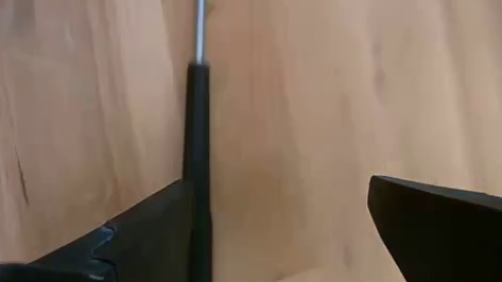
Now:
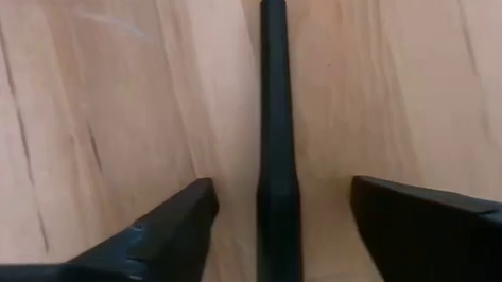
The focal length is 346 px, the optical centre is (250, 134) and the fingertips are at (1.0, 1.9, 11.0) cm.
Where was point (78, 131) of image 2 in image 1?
[6, 169]
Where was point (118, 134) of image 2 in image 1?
[48, 172]
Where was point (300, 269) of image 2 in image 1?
out of view
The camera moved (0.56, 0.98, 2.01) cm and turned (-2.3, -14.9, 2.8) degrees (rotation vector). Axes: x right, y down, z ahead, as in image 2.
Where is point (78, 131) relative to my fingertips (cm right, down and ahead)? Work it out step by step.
Same point in image 1: (6, 169)
Lens distortion: small
Without the rotation = (6, 169) rotated by (2.3, 14.9, -2.8) degrees = (124, 160)
Disparity in x = 124 − 78 = 46 px
Pixels from centre = 124 − 250 = -126 px
Depth = (focal length × move right − pixels from centre × move ahead) ÷ disparity = (346 × 0.56 − (-126) × 2.01) ÷ 46 = (193.76 − (-253.26)) ÷ 46 = 447.02 ÷ 46 = 9.7 cm
Right of the camera = (x − centre x) × depth ÷ focal length = (78 − 250) × 9.7 ÷ 346 = -4.8 cm
Down from the camera = (y − centre y) × depth ÷ focal length = (131 − 134) × 9.7 ÷ 346 = -0.1 cm
Offset = (right, down, depth) − fingertips = (-4.8, -0.1, 9.7) − (1.0, 1.9, 11.0) = (-5.8, -2.0, -1.3) cm
Between the fingers? no
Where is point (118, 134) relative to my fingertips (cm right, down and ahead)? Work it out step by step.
Same point in image 1: (48, 172)
Lens distortion: small
Without the rotation = (48, 172) rotated by (2.3, 14.9, -2.8) degrees = (157, 161)
Disparity in x = 157 − 118 = 39 px
Pixels from centre = 157 − 250 = -93 px
Depth = (focal length × move right − pixels from centre × move ahead) ÷ disparity = (346 × 0.56 − (-93) × 2.01) ÷ 39 = (193.76 − (-186.93)) ÷ 39 = 380.69 ÷ 39 = 9.8 cm
Right of the camera = (x − centre x) × depth ÷ focal length = (118 − 250) × 9.8 ÷ 346 = -3.7 cm
Down from the camera = (y − centre y) × depth ÷ focal length = (134 − 134) × 9.8 ÷ 346 = 0.0 cm
Offset = (right, down, depth) − fingertips = (-3.7, 0.0, 9.8) − (1.0, 1.9, 11.0) = (-4.7, -1.9, -1.2) cm
Between the fingers? no
